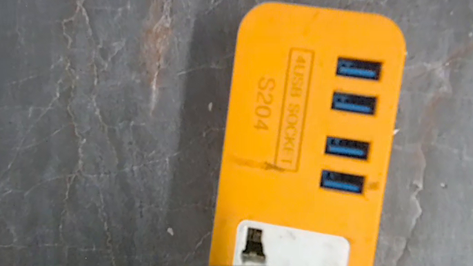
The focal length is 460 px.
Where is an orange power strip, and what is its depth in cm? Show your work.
Position in the image: (317, 70)
Edge pixels: (218, 198), (379, 220)
Apparent size = √((379 − 218)² + (220 − 198)²) = 162 px
Real size ≈ 4.8 cm
Depth = focal length × real size / apparent size = 460 × 4.8 / 162 = 13.6 cm
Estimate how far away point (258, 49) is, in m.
0.14
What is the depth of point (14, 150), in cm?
18.1
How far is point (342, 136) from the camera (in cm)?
13.5
